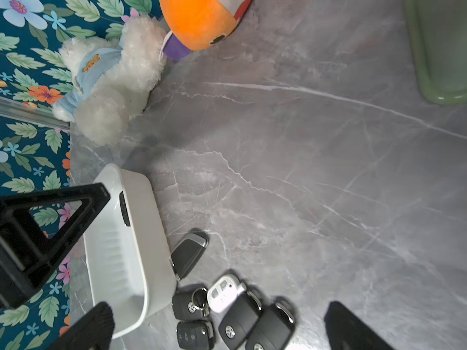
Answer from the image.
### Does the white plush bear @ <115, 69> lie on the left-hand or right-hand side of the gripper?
For the white plush bear @ <115, 69>, it's left.

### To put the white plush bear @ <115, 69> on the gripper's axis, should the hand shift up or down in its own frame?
It's up.

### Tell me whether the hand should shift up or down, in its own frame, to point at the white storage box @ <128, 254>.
It's down in the gripper's frame.

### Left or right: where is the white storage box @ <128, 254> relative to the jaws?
For the white storage box @ <128, 254>, it's left.

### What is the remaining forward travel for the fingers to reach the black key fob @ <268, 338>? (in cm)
7.7cm forward.

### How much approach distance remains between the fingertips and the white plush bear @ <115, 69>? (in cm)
Something like 34.2cm.

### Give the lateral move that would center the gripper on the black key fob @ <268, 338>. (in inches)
Something like 2.4in to the right.

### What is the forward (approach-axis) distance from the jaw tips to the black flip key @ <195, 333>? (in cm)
11.8cm.

